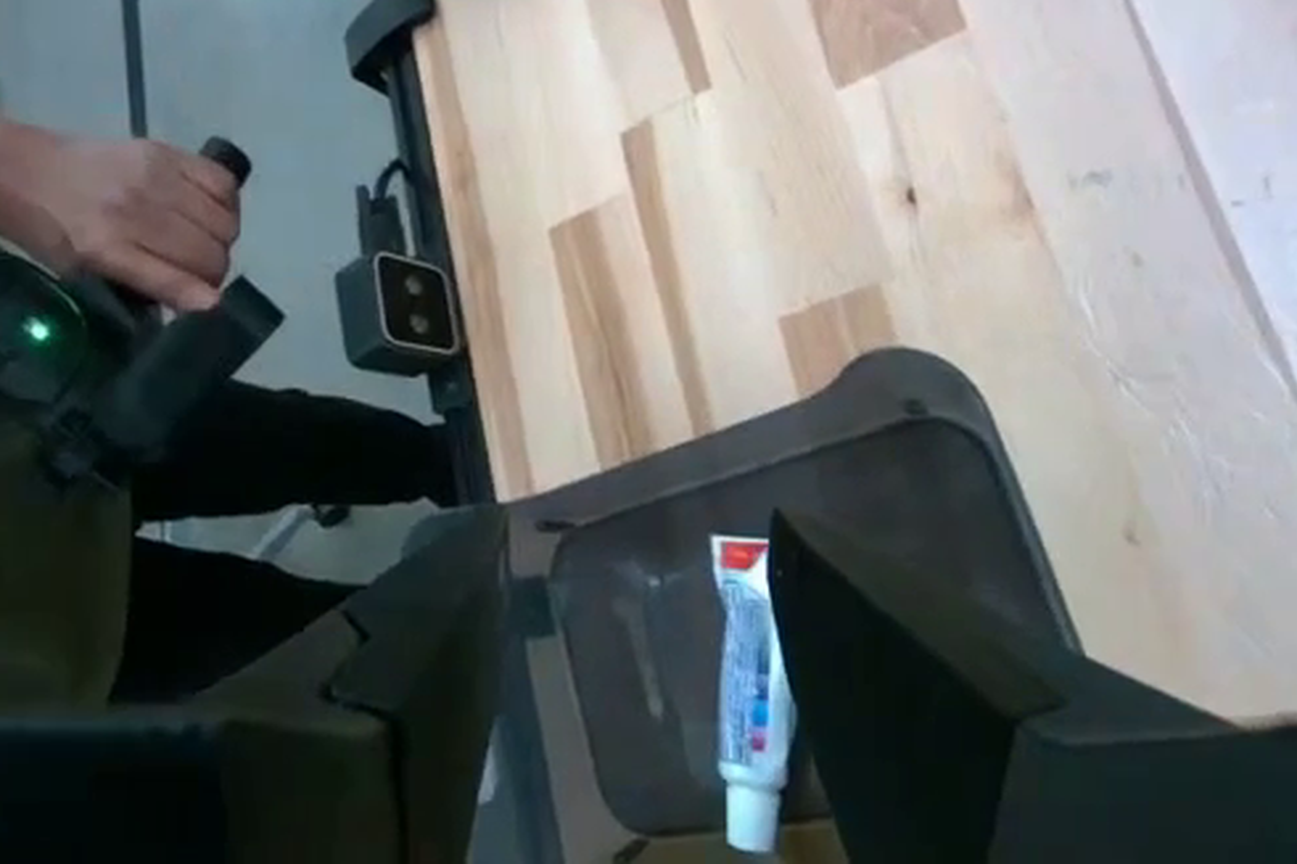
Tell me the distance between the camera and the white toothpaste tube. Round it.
0.29 meters

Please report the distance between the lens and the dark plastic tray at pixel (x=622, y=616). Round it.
0.34 meters

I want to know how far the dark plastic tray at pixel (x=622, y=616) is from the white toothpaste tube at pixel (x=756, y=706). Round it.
0.07 meters

